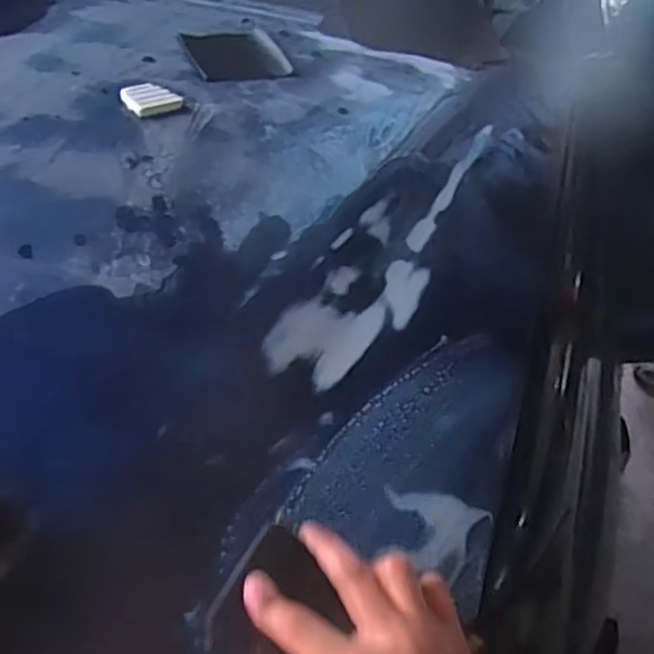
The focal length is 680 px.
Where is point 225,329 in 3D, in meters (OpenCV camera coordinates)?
(-0.078, 0.002, 0.518)

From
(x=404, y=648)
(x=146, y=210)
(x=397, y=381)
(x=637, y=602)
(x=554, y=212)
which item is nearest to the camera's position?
(x=404, y=648)

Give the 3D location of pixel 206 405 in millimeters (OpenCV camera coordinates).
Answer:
(-84, 54, 474)

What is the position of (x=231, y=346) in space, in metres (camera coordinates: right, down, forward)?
(-0.072, 0.014, 0.509)

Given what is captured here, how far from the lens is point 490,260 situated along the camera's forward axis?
0.65m

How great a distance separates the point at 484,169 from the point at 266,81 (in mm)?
282

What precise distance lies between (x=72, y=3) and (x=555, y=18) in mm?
755

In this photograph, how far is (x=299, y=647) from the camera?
1.192 feet

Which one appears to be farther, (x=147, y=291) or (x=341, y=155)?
(x=341, y=155)

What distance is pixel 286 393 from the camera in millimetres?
498

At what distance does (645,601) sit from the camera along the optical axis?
1636 mm

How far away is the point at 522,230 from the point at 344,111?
24.6 centimetres

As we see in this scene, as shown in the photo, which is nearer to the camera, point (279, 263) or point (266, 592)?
point (266, 592)

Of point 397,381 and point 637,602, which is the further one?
point 637,602

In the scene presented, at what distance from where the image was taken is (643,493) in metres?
1.90

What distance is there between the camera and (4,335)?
49.5 cm

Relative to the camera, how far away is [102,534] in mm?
428

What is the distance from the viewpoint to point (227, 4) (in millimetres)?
1015

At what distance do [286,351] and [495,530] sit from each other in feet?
0.65

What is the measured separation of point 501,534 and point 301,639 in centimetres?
18.3

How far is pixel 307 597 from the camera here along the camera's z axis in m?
0.39

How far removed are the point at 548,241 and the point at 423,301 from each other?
0.19 meters

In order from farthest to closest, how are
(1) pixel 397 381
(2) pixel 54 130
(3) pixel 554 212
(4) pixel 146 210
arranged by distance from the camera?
(3) pixel 554 212 → (2) pixel 54 130 → (4) pixel 146 210 → (1) pixel 397 381
